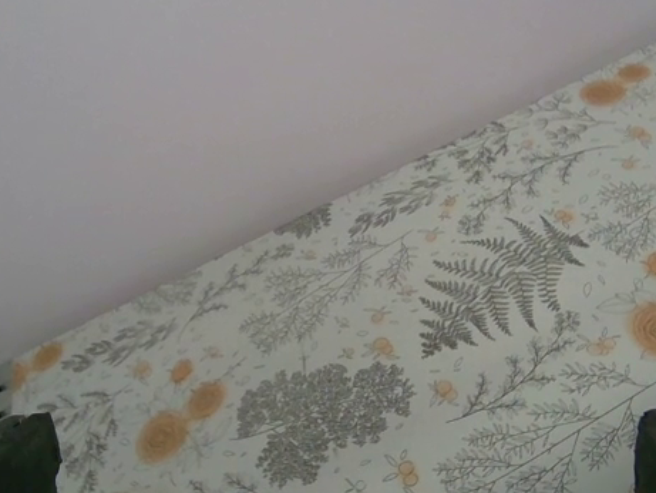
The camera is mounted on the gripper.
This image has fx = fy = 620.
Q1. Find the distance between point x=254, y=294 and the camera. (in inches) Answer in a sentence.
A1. That's 21.0in.

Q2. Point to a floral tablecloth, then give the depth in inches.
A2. x=436, y=311, 18.5in

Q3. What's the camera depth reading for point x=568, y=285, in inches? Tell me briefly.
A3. Somewhere near 17.8in.

